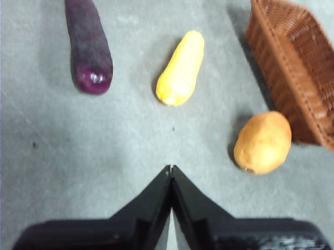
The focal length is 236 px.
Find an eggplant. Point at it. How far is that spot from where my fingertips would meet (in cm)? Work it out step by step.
Where the fingertips would meet: at (171, 172), depth ≈ 13.3 cm
Eggplant: at (89, 49), depth ≈ 23.7 cm
Forward = object depth - fingertip depth = 23.7 - 13.3 = 10.4 cm
Right of the fingertips ≈ -8.1 cm
Down from the fingertips ≈ -10.3 cm
Straight-line distance = √(forward² + right² + down²) = √(10.4² + (-8.1)² + (-10.3)²) = 16.7 cm
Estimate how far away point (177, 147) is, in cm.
28.1
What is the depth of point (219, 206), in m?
0.086
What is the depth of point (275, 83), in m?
0.372
